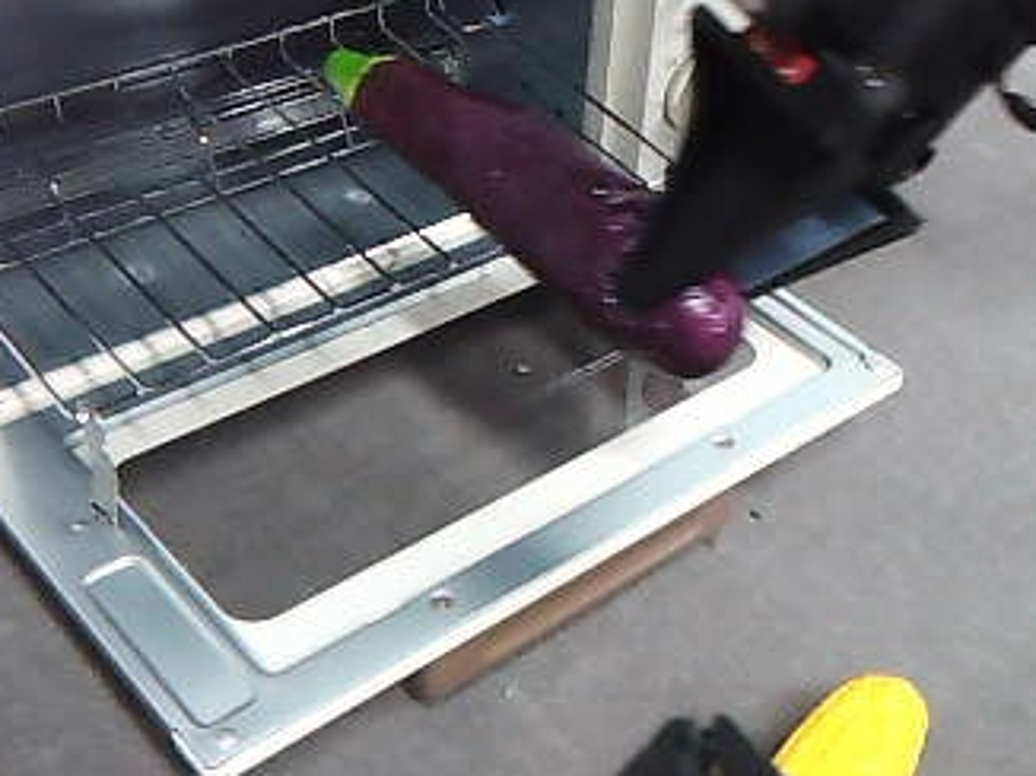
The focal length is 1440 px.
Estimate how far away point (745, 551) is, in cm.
53.2
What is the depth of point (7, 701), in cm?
44.9
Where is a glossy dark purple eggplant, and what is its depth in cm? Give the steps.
Position in the image: (541, 192)
Opposite edges: (499, 242), (585, 144)
Span in the image = √((585 − 499)² + (242 − 144)²) = 130 px
Real span ≈ 4.1 cm
Depth = focal length × real span ÷ span in the image = 1440 × 4.1 ÷ 130 = 45.4 cm
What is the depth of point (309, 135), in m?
0.64
